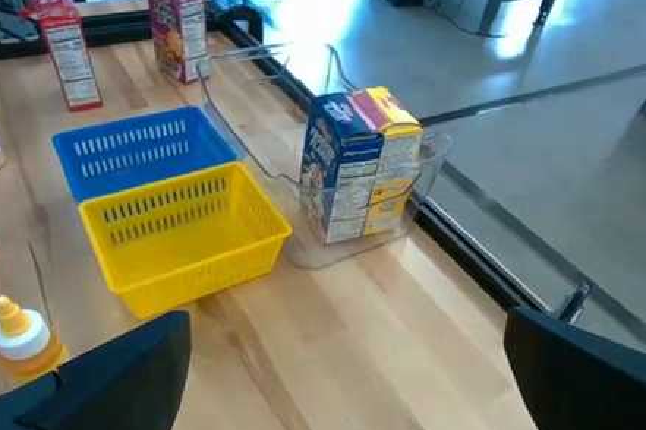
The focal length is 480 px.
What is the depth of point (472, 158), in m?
2.172
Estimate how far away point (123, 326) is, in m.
0.391
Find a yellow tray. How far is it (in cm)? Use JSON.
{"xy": [189, 231], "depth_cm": 46.8}
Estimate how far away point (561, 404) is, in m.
0.088
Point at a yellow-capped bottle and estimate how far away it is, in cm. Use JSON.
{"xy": [32, 351], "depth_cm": 27.3}
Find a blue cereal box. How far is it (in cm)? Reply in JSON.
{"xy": [342, 136], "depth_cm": 38.7}
